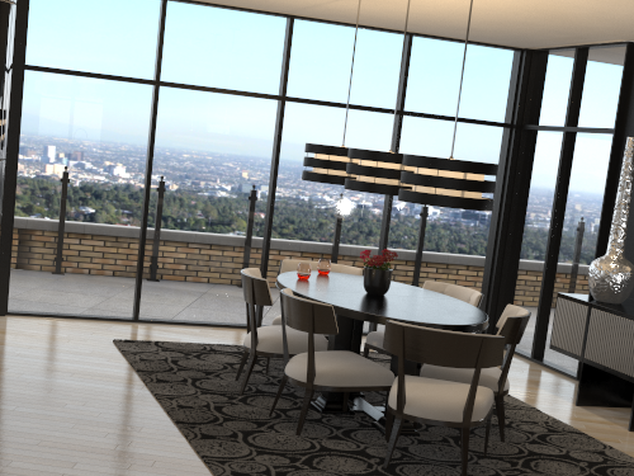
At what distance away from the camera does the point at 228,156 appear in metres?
9.71

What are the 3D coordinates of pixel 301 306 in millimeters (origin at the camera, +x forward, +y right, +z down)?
(6366, -91, 392)

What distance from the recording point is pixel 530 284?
398 inches

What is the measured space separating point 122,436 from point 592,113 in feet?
17.1

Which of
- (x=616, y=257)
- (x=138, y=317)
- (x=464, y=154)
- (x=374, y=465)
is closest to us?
(x=374, y=465)

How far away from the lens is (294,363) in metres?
6.58

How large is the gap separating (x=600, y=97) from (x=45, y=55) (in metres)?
4.55

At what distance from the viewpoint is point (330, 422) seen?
6.79 m

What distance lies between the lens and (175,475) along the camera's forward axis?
5431 millimetres

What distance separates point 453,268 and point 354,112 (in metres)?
1.74

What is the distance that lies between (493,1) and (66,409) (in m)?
3.86

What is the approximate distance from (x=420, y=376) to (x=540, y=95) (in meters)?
4.27

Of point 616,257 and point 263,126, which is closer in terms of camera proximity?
point 616,257

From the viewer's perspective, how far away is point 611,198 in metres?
9.07

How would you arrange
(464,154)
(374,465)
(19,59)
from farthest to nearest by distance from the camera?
(464,154), (19,59), (374,465)

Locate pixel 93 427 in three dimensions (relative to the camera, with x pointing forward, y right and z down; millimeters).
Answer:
(6128, -1242, 1048)

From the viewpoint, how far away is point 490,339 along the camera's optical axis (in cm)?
579

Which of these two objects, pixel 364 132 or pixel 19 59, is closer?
pixel 19 59

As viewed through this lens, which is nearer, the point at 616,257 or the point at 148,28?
the point at 616,257

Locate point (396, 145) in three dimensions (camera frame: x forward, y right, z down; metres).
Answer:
(10.11, 0.71, -0.82)

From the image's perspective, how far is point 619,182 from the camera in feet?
27.1

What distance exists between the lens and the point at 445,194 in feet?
20.2

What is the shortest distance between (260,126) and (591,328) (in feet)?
11.1
